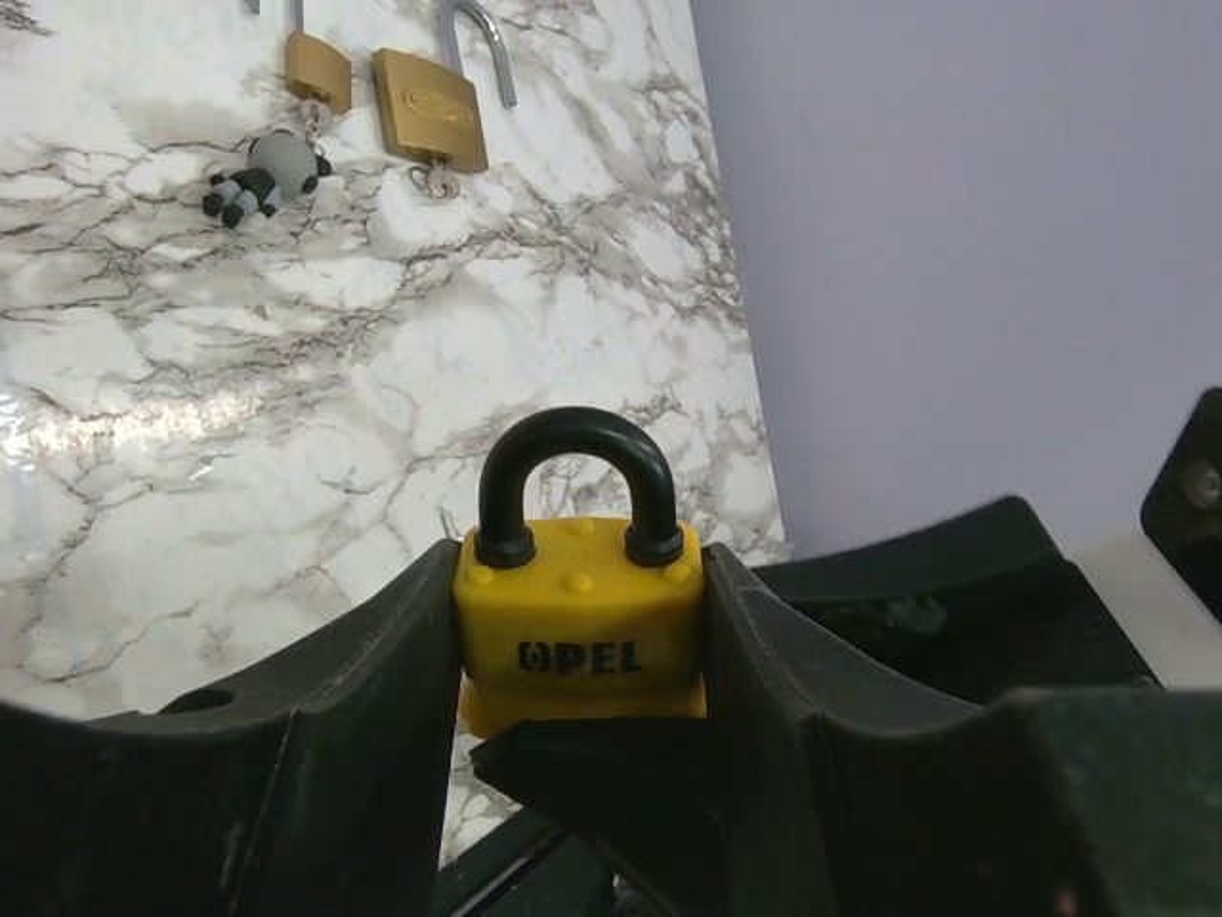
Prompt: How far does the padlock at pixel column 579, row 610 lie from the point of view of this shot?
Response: 12.3 cm, roughly.

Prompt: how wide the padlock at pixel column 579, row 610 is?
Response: Looks like 4.2 cm.

